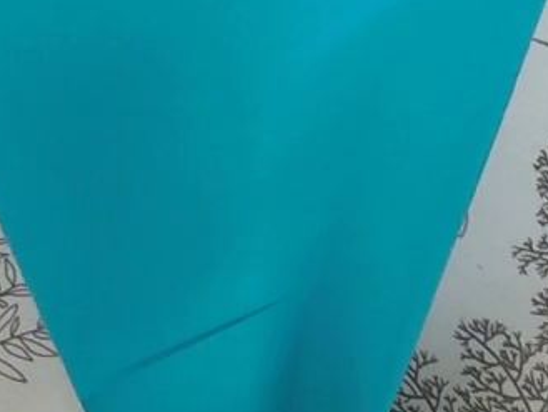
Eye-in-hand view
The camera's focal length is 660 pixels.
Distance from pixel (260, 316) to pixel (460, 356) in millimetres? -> About 31mm
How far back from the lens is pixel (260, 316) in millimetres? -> About 103mm
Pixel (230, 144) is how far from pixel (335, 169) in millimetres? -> About 17mm
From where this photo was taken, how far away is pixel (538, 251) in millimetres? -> About 97mm
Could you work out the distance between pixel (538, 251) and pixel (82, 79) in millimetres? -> About 79mm
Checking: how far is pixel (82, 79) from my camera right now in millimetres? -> About 114mm
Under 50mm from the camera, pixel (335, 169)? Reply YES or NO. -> NO
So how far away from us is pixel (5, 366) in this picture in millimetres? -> About 107mm
